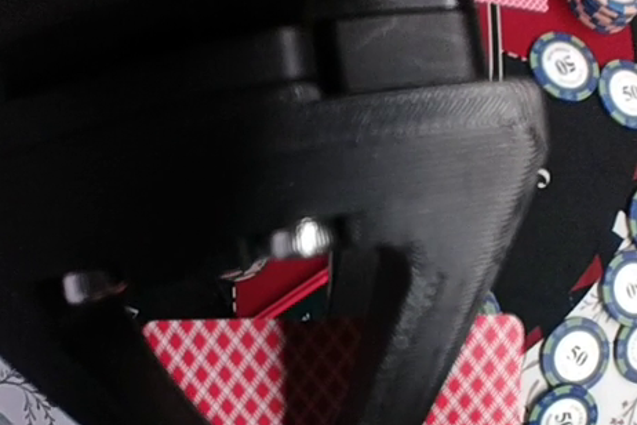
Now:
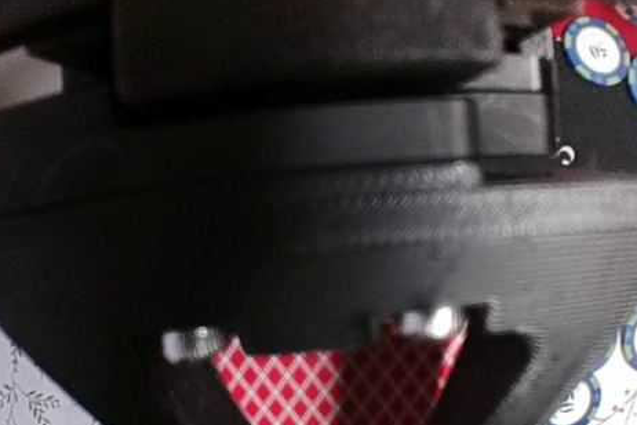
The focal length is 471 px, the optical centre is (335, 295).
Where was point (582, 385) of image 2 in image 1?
[575, 402]
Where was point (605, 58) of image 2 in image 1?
[573, 72]
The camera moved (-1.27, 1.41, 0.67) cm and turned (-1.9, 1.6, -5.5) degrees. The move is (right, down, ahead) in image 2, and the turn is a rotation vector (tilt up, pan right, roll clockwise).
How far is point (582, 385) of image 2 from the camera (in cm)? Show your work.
In image 1: (575, 402)
Lens distortion: too large to triangulate
Depth ≈ 21.3 cm
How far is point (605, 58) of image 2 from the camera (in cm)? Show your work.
In image 1: (573, 72)
Lens distortion: too large to triangulate
Depth ≈ 19.6 cm
